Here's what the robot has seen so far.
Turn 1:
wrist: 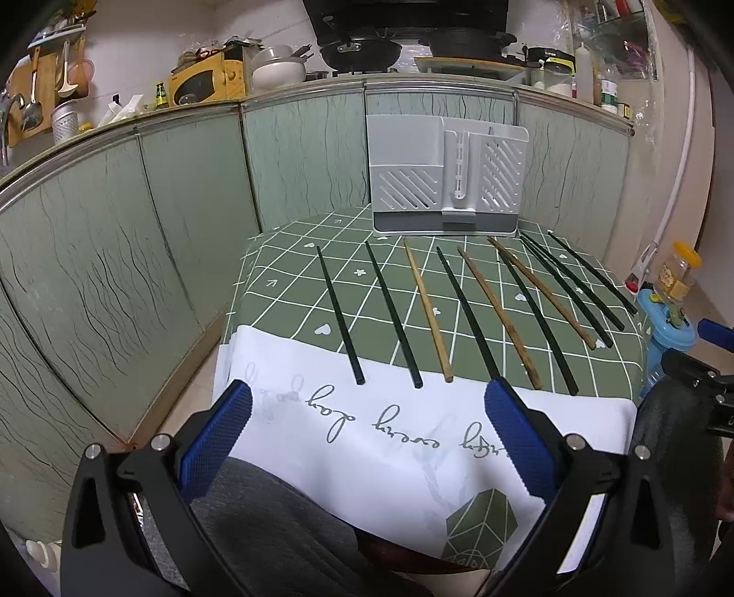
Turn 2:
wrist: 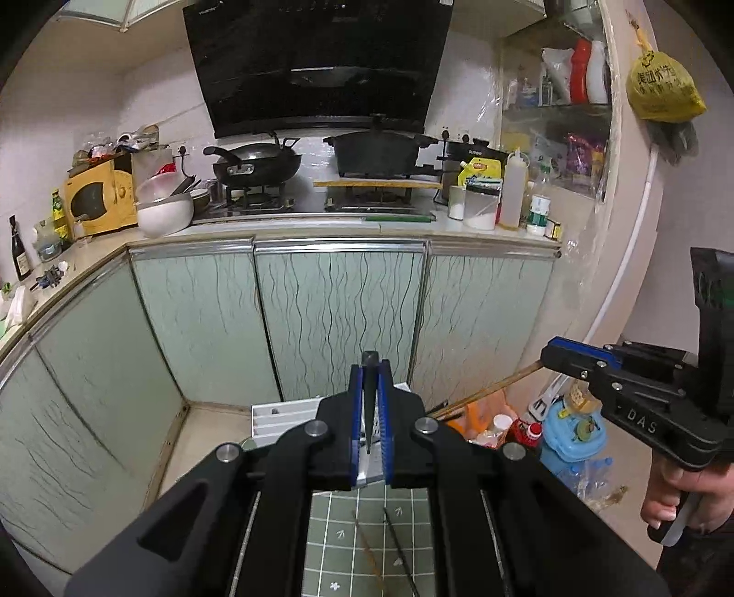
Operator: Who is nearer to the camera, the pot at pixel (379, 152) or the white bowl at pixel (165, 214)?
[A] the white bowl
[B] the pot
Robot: A
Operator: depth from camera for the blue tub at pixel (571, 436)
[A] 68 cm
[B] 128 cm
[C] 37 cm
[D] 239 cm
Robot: A
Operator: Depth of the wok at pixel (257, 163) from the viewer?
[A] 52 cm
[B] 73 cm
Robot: B
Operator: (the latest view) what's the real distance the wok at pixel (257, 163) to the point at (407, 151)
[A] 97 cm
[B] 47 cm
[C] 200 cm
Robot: B
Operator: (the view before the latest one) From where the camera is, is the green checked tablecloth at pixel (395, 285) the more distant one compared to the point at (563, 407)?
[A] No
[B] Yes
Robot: B
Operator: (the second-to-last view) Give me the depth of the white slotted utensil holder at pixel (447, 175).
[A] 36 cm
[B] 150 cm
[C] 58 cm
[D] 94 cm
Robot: A
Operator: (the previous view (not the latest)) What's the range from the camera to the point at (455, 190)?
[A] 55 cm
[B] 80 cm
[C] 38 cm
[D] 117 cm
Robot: C
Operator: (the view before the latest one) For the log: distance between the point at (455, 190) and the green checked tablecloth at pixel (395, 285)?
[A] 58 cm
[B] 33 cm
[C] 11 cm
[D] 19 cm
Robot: D
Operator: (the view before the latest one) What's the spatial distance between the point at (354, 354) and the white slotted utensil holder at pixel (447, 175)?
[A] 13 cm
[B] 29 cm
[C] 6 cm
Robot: B
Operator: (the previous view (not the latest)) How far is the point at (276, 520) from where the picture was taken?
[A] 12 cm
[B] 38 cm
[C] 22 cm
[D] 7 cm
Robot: A
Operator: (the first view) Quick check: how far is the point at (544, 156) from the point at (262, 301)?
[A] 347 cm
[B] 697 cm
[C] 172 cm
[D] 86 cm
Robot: D
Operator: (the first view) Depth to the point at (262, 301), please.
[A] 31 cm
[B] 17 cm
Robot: A
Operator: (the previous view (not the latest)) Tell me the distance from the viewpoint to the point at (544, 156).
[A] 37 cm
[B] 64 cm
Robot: B
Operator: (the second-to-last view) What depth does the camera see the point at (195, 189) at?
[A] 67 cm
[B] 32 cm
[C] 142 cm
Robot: A
